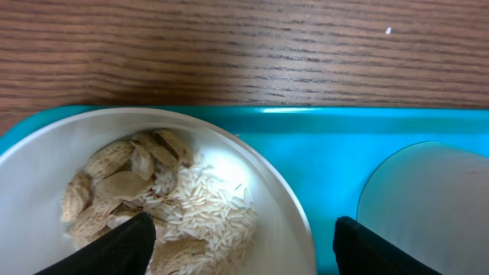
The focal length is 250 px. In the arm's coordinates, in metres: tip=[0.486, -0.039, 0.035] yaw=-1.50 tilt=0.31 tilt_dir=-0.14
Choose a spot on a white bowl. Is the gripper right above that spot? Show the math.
White bowl: at (41, 163)
Spot straight below the gripper: (239, 196)
Offset right in the picture ≈ -0.072 m
Offset up in the picture ≈ 0.024 m
Picture right, in the arm's axes = (cos(yaw), sin(yaw)) = (cos(-1.50), sin(-1.50)) = (0.071, -0.997)
Picture up, in the arm's axes = (-sin(yaw), cos(yaw)) = (0.997, 0.071)
Move = offset right × picture right + offset up × picture up = -0.072 × (0.071, -0.997) + 0.024 × (0.997, 0.071) = (0.019, 0.073) m
New position = tip + move = (0.486, -0.039) + (0.019, 0.073) = (0.505, 0.034) m
Distance to move = √(0.019² + 0.073²) = 0.075 m
Lined up (within 0.02 m)? 0.075 ≥ 0.02, so no
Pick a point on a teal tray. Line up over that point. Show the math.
Teal tray: at (325, 144)
Spot straight below the gripper: (239, 196)
Offset right in the picture ≈ 0.044 m
Offset up in the picture ≈ 0.026 m
Picture right, in the arm's axes = (cos(yaw), sin(yaw)) = (cos(-1.50), sin(-1.50)) = (0.071, -0.997)
Picture up, in the arm's axes = (-sin(yaw), cos(yaw)) = (0.997, 0.071)
Move = offset right × picture right + offset up × picture up = 0.044 × (0.071, -0.997) + 0.026 × (0.997, 0.071) = (0.029, -0.042) m
New position = tip + move = (0.486, -0.039) + (0.029, -0.042) = (0.515, -0.081) m
Distance to move = √(0.029² + (-0.042)²) = 0.051 m
Already lined up (within 0.02 m)? 0.051 ≥ 0.02, so no
